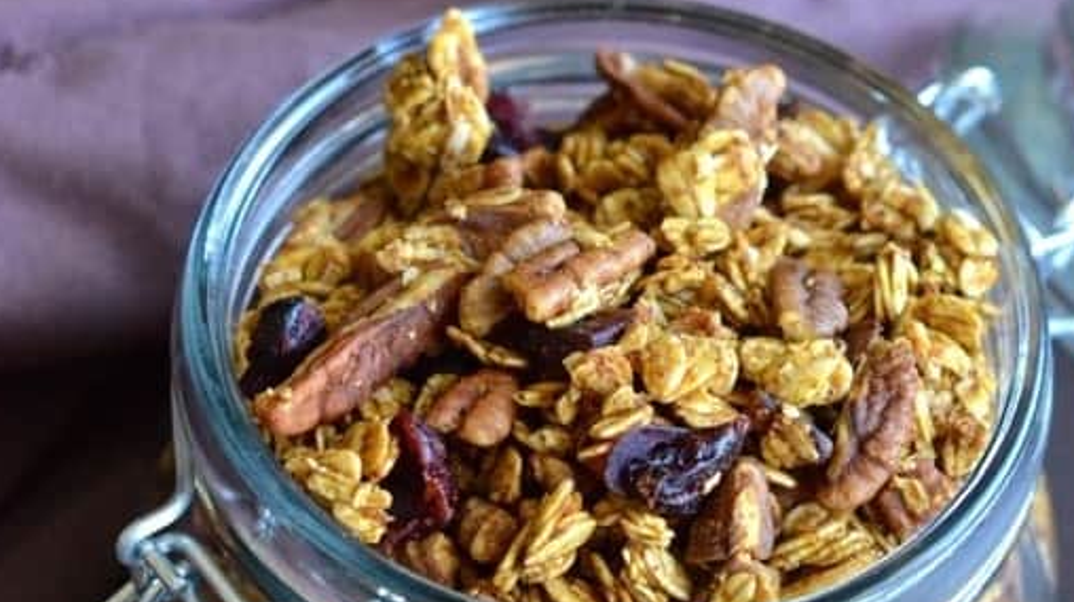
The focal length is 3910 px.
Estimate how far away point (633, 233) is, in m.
0.464
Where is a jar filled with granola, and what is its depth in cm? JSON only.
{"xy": [590, 539], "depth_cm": 44.1}
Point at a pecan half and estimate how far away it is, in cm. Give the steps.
Position in the image: (364, 353)
Edge pixels: (269, 429), (459, 275)
Size in the image = √((459 − 269)² + (429 − 275)²) = 245 px
Physical size ≈ 2.8 cm
Distance = focal length × physical size / size in the image = 3910 × 2.8 / 245 = 44.7 cm
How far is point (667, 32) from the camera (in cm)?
50.8
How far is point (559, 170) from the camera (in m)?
0.484
